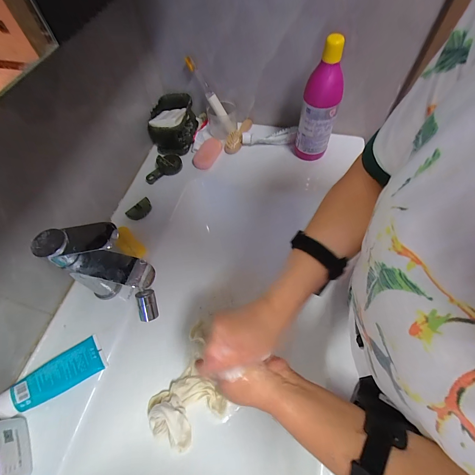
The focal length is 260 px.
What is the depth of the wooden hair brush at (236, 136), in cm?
66.8
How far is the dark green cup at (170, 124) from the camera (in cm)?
65.5
